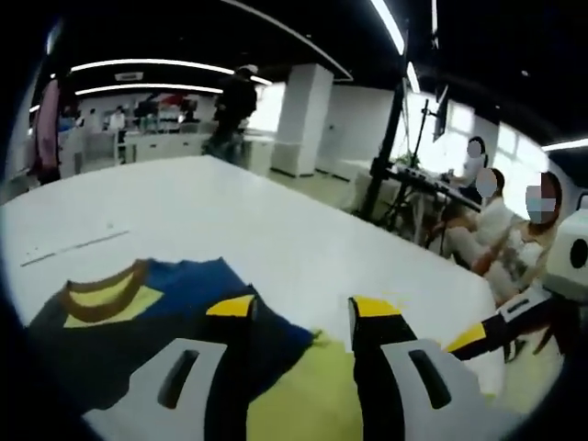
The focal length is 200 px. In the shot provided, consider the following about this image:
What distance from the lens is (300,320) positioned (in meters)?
0.178

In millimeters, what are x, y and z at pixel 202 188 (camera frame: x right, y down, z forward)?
(-254, -70, 452)

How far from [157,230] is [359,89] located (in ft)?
16.379

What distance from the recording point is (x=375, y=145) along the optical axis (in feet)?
13.086

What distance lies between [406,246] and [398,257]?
6.5 centimetres

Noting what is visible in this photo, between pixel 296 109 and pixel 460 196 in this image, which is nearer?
pixel 460 196

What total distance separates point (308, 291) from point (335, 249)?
0.116 meters

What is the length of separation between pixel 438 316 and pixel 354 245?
19.5cm

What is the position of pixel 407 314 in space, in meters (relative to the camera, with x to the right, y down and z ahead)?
(0.133, 0.125, 0.197)

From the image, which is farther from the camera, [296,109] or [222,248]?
[296,109]

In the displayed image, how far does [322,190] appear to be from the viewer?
357.9 centimetres

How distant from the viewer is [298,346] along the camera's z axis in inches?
5.47

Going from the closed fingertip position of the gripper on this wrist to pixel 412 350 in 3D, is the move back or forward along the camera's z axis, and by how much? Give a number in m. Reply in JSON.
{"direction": "back", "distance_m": 0.077}

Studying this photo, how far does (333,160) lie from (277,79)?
110.57 inches

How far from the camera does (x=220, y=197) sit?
426mm

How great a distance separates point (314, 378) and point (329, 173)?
4.851m

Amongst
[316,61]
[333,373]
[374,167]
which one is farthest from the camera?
[316,61]

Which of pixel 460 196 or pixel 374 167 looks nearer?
pixel 460 196

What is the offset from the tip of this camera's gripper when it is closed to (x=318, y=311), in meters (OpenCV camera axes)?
(0.020, 0.053, 0.068)

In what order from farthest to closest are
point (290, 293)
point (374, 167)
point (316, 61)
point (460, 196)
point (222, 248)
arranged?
point (316, 61) → point (374, 167) → point (460, 196) → point (222, 248) → point (290, 293)

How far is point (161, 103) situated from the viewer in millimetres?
3600

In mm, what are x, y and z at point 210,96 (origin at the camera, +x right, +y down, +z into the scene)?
(-2603, -3411, 4388)

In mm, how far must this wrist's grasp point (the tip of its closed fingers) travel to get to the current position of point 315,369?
79

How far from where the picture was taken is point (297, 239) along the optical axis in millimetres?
324

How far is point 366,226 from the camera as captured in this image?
428mm

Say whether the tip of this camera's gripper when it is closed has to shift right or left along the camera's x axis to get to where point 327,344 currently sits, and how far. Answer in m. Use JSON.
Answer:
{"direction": "right", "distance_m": 0.026}

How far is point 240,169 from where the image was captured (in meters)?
0.698
